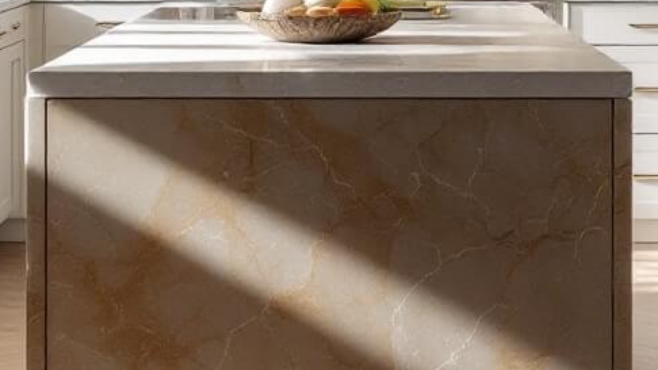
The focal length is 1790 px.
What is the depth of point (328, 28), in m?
4.012
